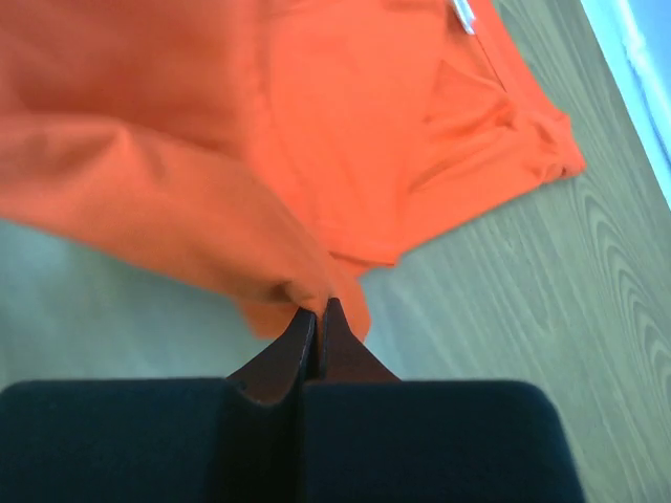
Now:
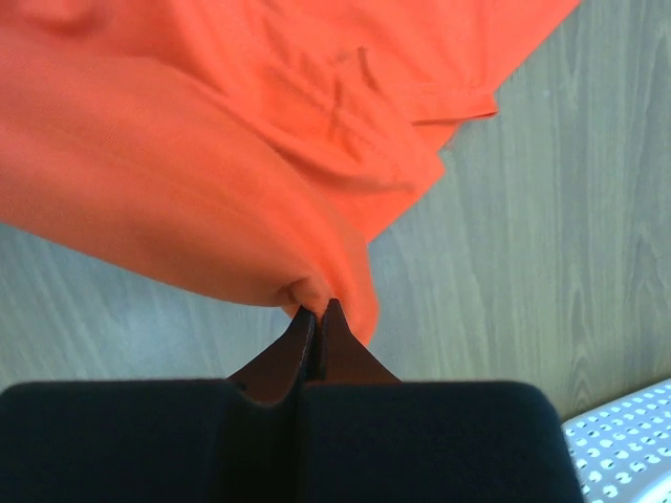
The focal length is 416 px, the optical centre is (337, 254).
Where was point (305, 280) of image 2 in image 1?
moved
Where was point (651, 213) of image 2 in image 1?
hidden
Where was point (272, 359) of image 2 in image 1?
on the gripper
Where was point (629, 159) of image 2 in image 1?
hidden
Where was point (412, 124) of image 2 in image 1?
hidden
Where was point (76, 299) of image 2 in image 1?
out of view
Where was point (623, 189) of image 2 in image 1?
hidden
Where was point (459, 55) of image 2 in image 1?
hidden
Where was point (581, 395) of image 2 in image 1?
out of view
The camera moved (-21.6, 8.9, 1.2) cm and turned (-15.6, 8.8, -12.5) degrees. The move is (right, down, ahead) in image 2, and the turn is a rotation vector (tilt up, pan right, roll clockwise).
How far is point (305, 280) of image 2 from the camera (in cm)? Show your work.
Match in image 1: it moved, so can't triangulate
Depth by eye: about 15.7 cm
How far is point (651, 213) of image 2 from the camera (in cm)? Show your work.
Match in image 1: hidden, so can't triangulate
Depth by eye: about 29.9 cm
